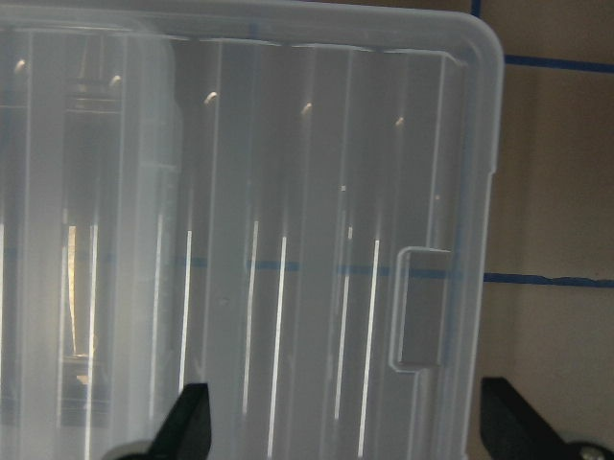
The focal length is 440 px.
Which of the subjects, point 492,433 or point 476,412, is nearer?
point 492,433

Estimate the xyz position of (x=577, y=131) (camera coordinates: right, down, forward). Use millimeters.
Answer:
(294, -106, 492)

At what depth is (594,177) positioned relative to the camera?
496 mm

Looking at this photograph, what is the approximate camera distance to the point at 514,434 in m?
0.121

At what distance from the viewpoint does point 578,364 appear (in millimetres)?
511

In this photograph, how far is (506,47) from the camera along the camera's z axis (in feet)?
1.580

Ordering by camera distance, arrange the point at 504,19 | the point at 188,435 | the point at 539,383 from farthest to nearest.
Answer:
the point at 539,383 → the point at 504,19 → the point at 188,435

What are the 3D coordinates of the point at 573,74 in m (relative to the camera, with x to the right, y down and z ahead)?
(0.287, -0.169, 0.487)

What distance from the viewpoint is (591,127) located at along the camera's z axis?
0.492 metres

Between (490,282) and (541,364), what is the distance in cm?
11.6

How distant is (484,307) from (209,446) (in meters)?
0.423

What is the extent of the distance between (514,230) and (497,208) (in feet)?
0.105

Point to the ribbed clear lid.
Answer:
(289, 240)

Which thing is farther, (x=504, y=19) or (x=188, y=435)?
(x=504, y=19)

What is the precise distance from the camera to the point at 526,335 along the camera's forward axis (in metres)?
0.505

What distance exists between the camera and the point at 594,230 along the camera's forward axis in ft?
1.642

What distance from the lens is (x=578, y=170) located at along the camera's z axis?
0.495 metres

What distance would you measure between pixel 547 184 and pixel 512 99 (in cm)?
10.2
